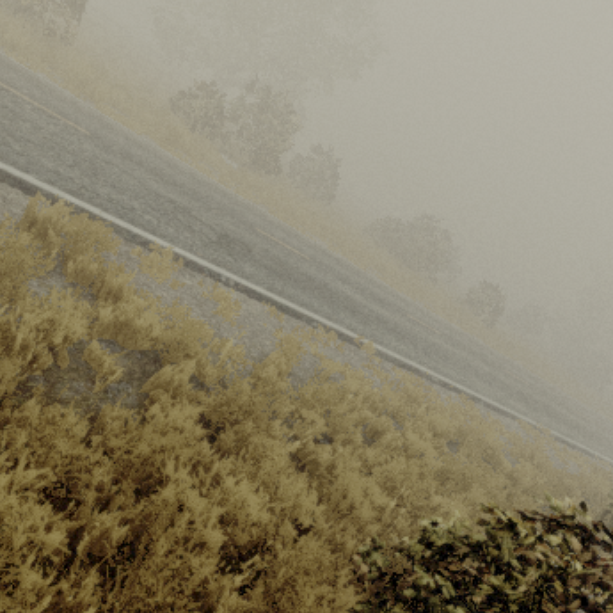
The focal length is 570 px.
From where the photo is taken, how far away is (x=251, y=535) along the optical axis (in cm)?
423

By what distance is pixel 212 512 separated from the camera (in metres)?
3.87

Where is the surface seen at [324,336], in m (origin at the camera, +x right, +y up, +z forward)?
(0.32, -0.53, 9.96)

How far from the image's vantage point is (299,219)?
20731mm

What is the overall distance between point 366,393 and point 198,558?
5176 mm

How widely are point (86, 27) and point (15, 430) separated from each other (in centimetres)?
2955

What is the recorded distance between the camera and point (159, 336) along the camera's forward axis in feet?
18.4

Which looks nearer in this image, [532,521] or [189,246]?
[532,521]

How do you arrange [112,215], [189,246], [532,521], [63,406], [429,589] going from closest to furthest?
[532,521], [429,589], [63,406], [112,215], [189,246]

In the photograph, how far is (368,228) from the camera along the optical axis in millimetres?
32775

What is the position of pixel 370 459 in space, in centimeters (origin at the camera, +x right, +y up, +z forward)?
(72, -171, 637)

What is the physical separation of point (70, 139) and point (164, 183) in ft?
6.63

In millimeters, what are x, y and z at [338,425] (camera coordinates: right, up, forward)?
(385, -1420, 6797)

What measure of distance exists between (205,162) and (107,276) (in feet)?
45.6

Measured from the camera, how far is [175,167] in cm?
1331

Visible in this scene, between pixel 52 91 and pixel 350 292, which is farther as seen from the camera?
pixel 350 292

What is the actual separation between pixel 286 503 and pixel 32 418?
6.97 feet

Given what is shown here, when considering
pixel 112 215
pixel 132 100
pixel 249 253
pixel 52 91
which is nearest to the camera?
pixel 112 215

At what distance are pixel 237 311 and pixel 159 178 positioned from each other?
4226 millimetres

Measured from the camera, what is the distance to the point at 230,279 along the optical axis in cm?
909

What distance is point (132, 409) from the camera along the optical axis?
449 centimetres

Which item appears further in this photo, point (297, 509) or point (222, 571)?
point (297, 509)
